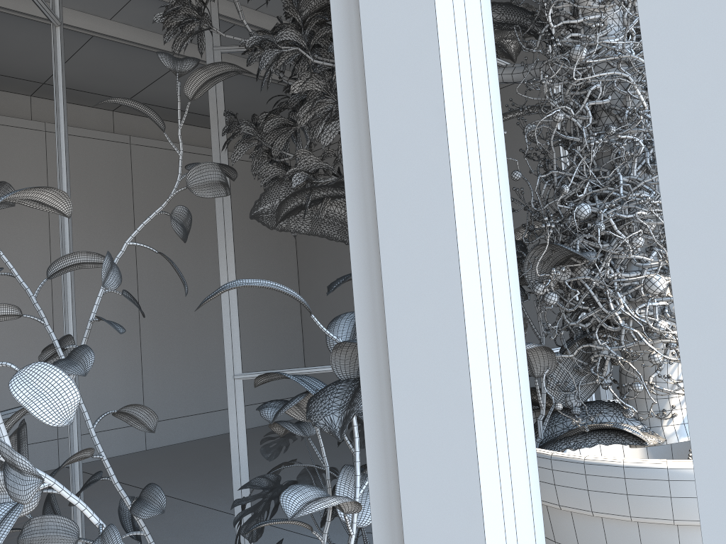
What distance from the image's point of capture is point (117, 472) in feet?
20.8

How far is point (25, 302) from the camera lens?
22.3 ft

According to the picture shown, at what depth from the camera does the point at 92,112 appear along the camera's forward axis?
26.3ft

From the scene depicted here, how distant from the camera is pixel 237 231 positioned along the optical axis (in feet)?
28.9

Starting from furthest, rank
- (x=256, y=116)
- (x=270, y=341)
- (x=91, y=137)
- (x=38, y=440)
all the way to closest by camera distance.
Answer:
(x=270, y=341)
(x=91, y=137)
(x=38, y=440)
(x=256, y=116)

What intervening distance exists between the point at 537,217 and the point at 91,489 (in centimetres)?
576

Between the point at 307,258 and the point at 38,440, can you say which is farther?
the point at 307,258

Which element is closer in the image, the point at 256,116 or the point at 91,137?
the point at 256,116

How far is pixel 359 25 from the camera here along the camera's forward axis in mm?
192

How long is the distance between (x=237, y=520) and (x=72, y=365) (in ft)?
2.46

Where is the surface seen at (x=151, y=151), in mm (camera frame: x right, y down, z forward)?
(-2705, -1536, 8036)

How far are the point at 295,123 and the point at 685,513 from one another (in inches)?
57.0

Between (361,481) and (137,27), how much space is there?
615 cm

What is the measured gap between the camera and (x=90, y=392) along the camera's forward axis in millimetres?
7165

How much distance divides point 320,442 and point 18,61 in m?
7.04

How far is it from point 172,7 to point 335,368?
1.12m

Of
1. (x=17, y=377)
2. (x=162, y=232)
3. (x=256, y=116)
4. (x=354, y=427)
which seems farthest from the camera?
(x=162, y=232)

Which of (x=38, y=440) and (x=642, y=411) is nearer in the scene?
(x=642, y=411)

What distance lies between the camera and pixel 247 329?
8739mm

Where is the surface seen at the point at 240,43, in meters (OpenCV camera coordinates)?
(-0.30, -0.56, 1.54)

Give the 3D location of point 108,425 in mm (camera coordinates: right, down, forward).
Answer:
(-2943, 1772, 7259)

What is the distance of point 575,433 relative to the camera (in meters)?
1.00

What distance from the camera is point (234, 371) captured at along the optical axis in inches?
79.9
